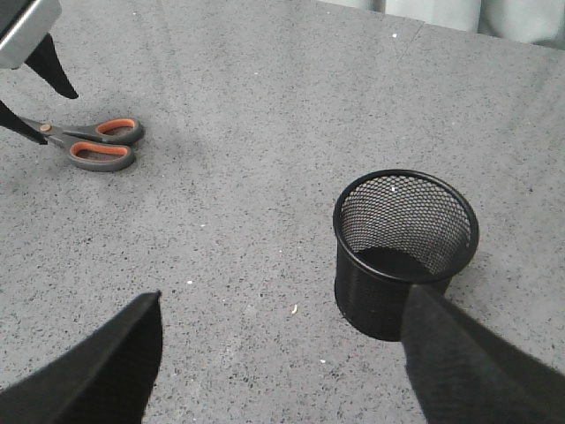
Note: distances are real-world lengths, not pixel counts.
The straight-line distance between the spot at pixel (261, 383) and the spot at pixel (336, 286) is 0.09 m.
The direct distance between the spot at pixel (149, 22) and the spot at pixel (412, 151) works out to 0.44 m.
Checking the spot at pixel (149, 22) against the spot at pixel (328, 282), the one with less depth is the spot at pixel (328, 282).
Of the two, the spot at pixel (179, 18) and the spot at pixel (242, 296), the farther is the spot at pixel (179, 18).
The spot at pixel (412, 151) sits 0.44 m from the camera.
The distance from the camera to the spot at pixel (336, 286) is 0.33 m.
